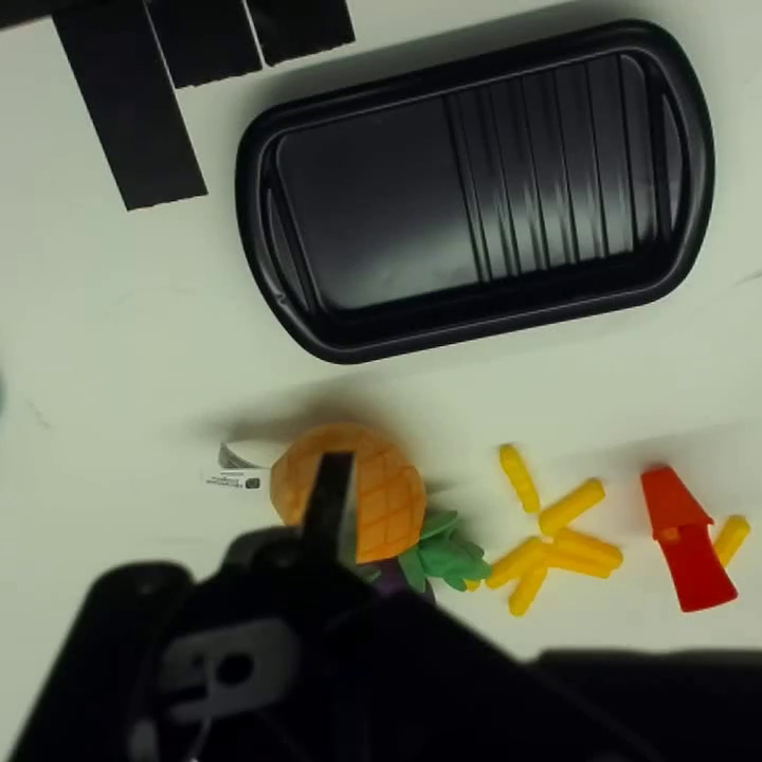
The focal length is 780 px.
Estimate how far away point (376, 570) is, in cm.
54.8
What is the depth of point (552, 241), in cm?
45.8
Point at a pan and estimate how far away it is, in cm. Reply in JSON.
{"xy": [380, 200], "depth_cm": 44.7}
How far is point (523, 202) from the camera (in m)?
0.446
